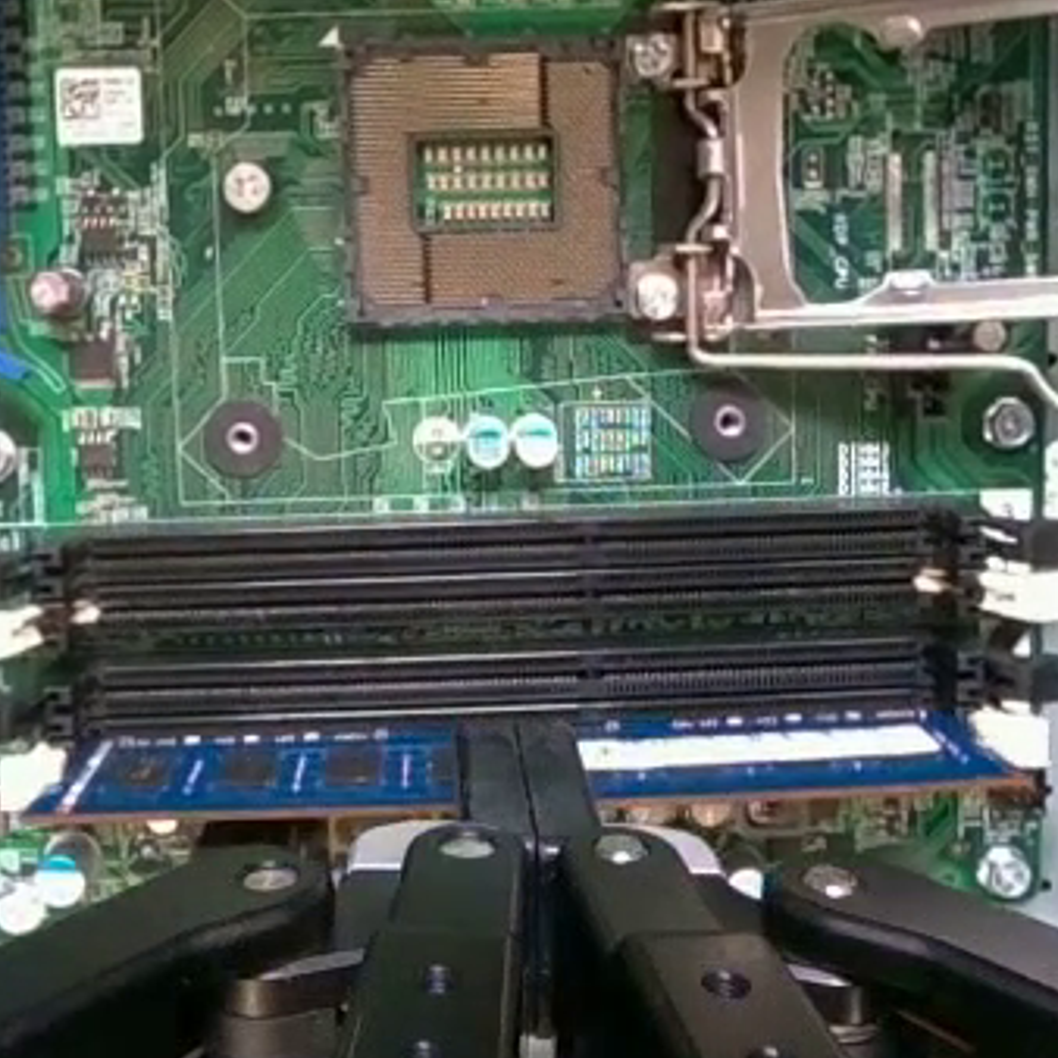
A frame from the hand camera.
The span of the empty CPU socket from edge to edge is 0.039 metres.
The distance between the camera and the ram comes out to 0.179 metres.
